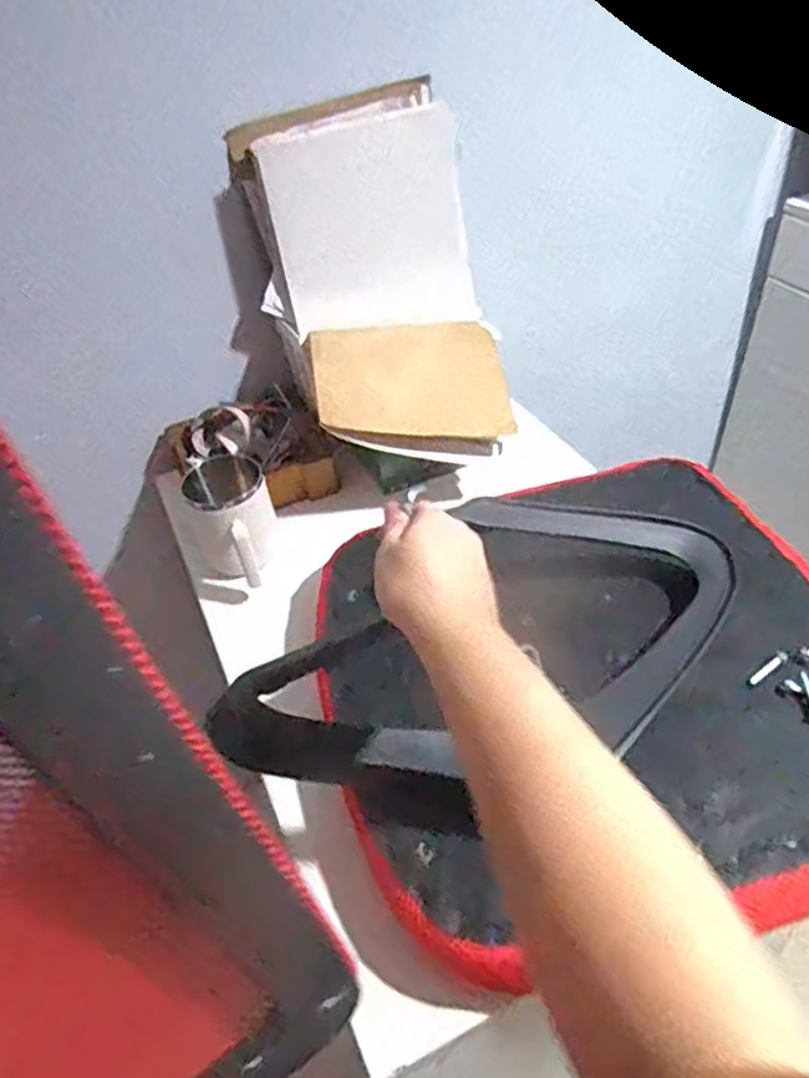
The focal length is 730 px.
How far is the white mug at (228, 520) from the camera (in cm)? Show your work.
Edges: (216, 454), (253, 587)
Real span: about 15.0 cm
Span in the image = sqrt((253 - 216)^2 + (587 - 454)^2) = 138 px
Depth = focal length * real span / span in the image = 730 * 15.0 / 138 = 79.3 cm
